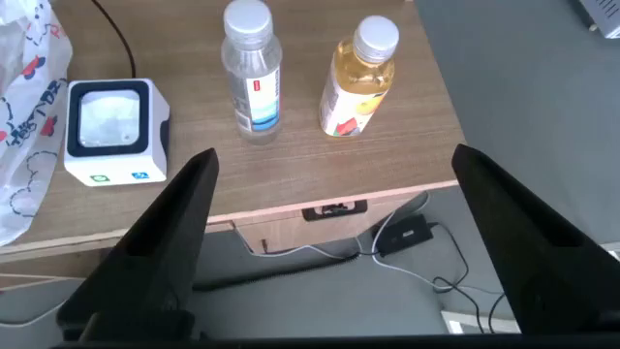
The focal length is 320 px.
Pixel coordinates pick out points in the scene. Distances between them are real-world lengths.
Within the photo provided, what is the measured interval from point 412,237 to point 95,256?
1.050 meters

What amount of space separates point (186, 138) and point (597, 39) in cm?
224.1

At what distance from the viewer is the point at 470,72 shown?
4.951 feet

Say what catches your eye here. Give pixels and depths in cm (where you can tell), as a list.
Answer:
- water bottle [253,72]
- scanner [109,131]: 35.8 cm
- yellow bottle [357,79]: 31.1 cm

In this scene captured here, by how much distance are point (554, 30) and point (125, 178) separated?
7.111 feet

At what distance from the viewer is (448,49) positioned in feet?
5.080

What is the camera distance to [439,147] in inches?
18.33

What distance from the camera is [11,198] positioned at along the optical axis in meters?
0.359

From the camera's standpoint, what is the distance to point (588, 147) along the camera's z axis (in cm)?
141.0

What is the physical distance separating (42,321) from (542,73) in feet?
7.467

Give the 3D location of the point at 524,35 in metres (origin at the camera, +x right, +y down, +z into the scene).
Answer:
(1.143, -0.736, 1.640)

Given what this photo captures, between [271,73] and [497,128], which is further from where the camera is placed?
[497,128]

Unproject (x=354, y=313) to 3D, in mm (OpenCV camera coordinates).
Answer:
(154, 467, 1052)

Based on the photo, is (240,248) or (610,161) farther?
(610,161)

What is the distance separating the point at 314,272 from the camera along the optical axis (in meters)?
1.084

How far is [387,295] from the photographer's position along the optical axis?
1.084m

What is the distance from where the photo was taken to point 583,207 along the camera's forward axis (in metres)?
1.296

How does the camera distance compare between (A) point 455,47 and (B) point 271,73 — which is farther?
(A) point 455,47
